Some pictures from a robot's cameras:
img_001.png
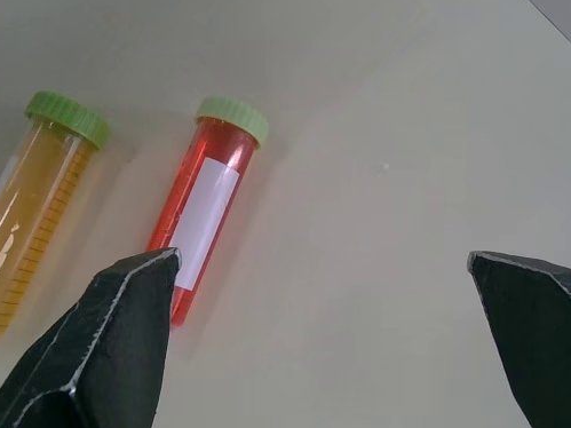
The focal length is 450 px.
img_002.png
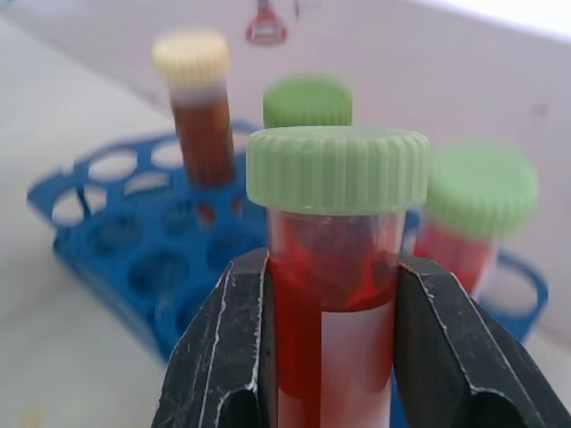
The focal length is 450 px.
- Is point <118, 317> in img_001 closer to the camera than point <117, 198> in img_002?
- Yes.
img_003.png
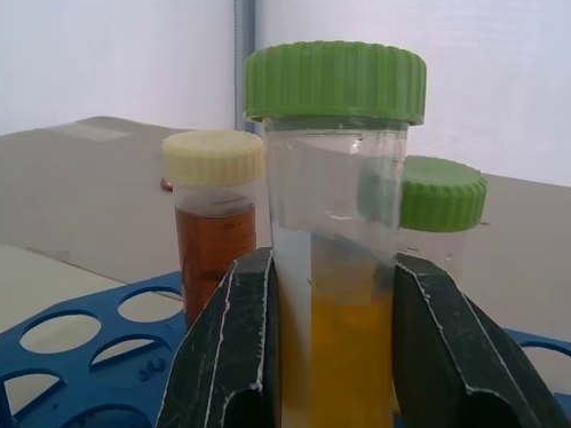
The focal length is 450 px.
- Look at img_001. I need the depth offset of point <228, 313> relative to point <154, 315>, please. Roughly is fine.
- 0.12 m.
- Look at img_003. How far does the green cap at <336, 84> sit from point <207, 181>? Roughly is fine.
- 0.08 m.
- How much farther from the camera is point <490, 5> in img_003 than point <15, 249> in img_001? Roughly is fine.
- 0.53 m.
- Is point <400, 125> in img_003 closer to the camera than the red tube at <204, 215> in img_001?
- Yes.
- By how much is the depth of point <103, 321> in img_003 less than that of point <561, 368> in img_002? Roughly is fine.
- 0.05 m.
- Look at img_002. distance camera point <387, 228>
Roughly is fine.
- 0.08 m.
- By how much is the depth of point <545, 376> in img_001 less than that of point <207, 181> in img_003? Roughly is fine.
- 0.07 m.
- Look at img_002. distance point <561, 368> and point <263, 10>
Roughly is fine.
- 0.49 m.
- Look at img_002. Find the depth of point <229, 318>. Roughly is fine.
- 0.07 m.
